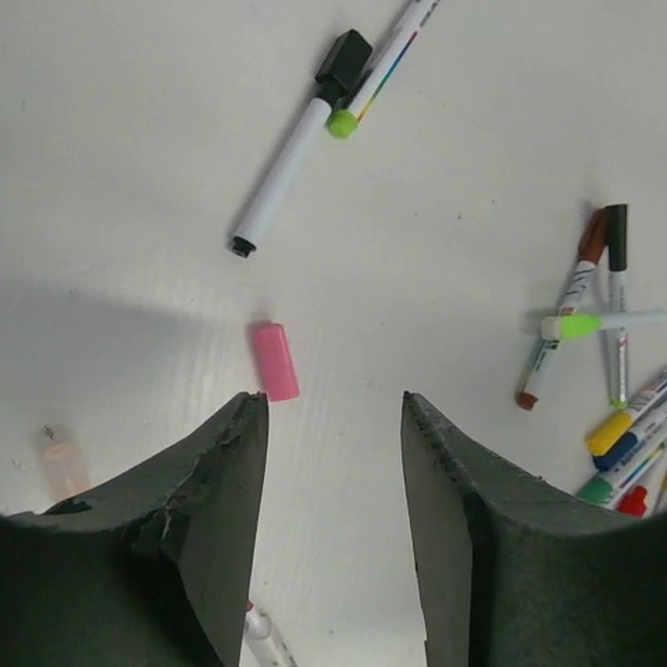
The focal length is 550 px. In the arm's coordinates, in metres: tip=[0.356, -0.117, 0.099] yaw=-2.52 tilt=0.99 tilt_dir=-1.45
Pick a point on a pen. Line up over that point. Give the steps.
Pen: at (336, 77)
Going straight down, the gripper lands at: (217, 376)
Error right in the picture ≈ 0.043 m
Error up in the picture ≈ 0.119 m
Picture right, in the arm's axes = (cos(yaw), sin(yaw)) = (cos(-2.52), sin(-2.52)) = (-0.813, -0.582)
Picture up, in the arm's axes = (-sin(yaw), cos(yaw)) = (0.582, -0.813)
Move = error right * picture right + error up * picture up = 0.043 * (-0.813, -0.582) + 0.119 * (0.582, -0.813) = (0.034, -0.122) m
New position = tip + move = (0.356, -0.117) + (0.034, -0.122) = (0.390, -0.239) m
Distance to move = sqrt(0.034^2 + (-0.122)^2) = 0.127 m
Lined up already (within 0.02 m)? 0.127 >= 0.02, so no
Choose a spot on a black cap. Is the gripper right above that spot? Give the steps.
Black cap: at (614, 214)
Going straight down, the gripper lands at: (217, 376)
Error right in the picture ≈ 0.237 m
Error up in the picture ≈ 0.082 m
Picture right, in the arm's axes = (cos(yaw), sin(yaw)) = (cos(-2.52), sin(-2.52)) = (-0.813, -0.582)
Picture up, in the arm's axes = (-sin(yaw), cos(yaw)) = (0.582, -0.813)
Move = error right * picture right + error up * picture up = 0.237 * (-0.813, -0.582) + 0.082 * (0.582, -0.813) = (-0.145, -0.205) m
New position = tip + move = (0.356, -0.117) + (-0.145, -0.205) = (0.211, -0.322) m
Distance to move = sqrt((-0.145)^2 + (-0.205)^2) = 0.251 m
Lined up (within 0.02 m)? 0.251 >= 0.02, so no
